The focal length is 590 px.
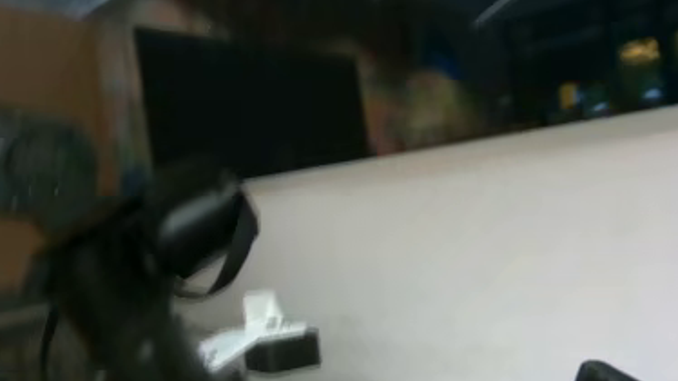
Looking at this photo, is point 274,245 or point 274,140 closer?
point 274,245

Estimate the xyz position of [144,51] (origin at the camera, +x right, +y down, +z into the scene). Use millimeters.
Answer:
(-333, -237, 971)

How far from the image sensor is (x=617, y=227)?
2.036ft

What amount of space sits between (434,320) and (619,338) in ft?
0.676

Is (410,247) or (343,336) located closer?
(410,247)

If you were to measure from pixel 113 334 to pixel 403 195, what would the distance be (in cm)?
48.7

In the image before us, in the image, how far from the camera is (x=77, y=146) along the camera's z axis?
320mm

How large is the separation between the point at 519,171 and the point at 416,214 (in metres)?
0.140

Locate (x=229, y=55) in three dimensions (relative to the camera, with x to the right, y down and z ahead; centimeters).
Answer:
(-19.4, -23.8, 101.7)

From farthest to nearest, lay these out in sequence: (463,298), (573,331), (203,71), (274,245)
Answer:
(203,71) > (274,245) > (463,298) > (573,331)

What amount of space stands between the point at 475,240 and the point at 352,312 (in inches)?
8.32

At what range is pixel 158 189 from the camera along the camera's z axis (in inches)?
14.00

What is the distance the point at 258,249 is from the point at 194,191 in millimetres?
568

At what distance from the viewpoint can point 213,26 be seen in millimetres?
1011

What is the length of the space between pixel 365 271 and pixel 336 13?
51.8 cm

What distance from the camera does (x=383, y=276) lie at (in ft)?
2.589

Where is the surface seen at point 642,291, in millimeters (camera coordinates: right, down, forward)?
(298, 99, 611)

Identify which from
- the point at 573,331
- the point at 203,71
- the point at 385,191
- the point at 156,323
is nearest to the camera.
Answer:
the point at 156,323

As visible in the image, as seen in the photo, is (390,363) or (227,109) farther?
(227,109)

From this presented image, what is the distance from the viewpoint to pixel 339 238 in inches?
32.46

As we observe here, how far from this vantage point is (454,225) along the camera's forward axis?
0.724 m

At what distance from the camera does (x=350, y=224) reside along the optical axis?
81.2 centimetres

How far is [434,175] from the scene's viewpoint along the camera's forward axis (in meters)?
0.735
